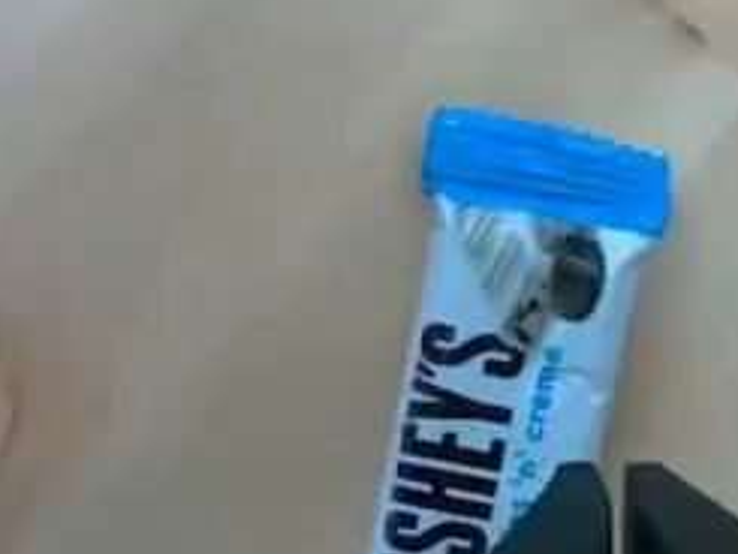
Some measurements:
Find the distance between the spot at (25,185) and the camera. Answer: It's about 0.146 m away.
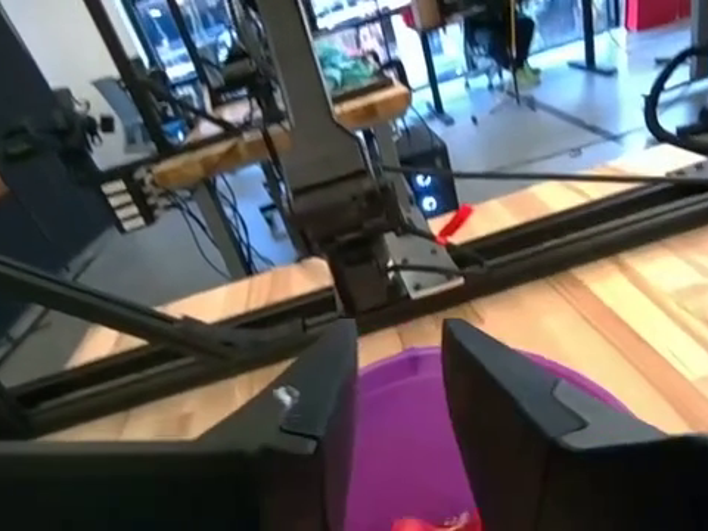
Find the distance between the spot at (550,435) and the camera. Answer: It's about 0.060 m away.
